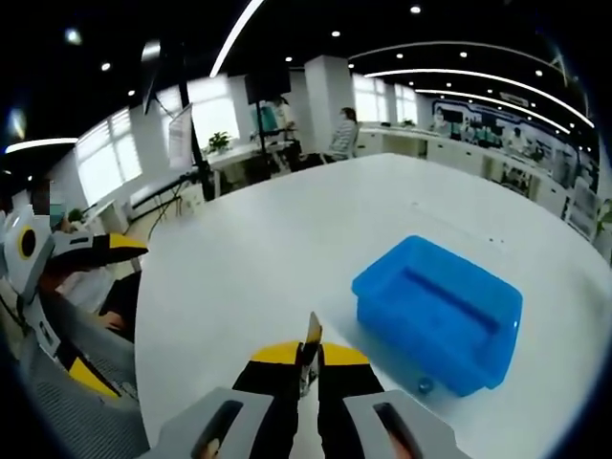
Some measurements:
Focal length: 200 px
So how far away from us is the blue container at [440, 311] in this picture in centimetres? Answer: 19 cm
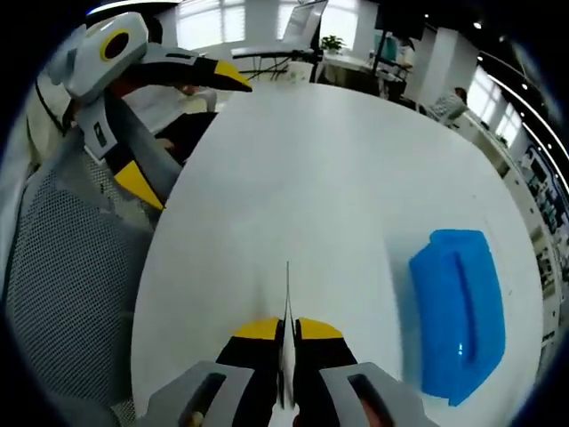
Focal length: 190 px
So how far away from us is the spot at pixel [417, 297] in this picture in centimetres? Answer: 15 cm
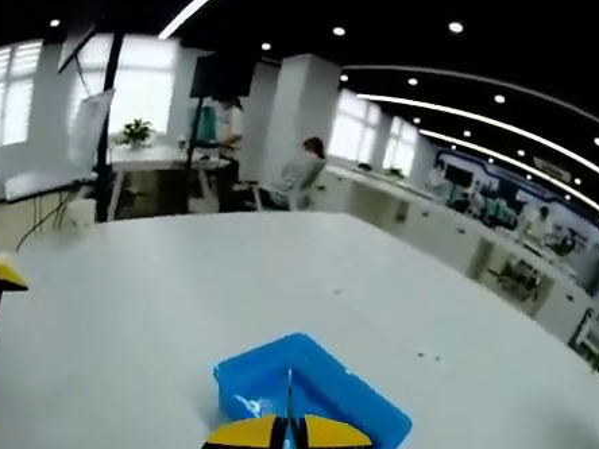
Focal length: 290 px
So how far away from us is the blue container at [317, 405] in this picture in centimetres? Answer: 27 cm
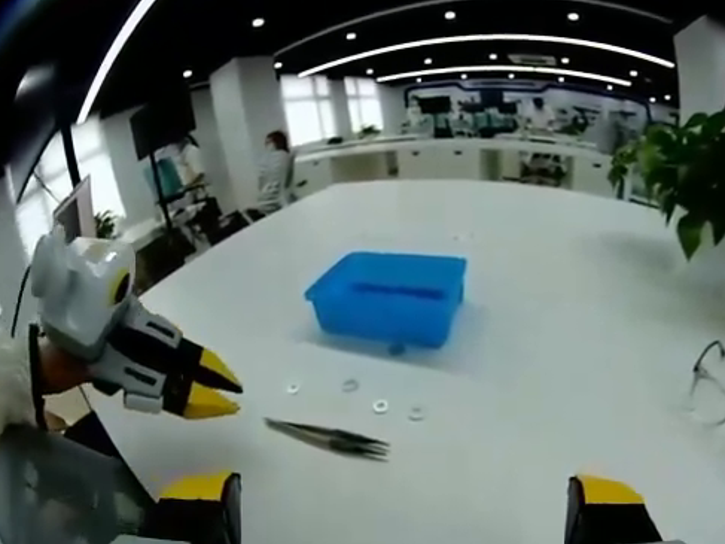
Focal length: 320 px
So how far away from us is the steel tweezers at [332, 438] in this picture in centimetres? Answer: 24 cm
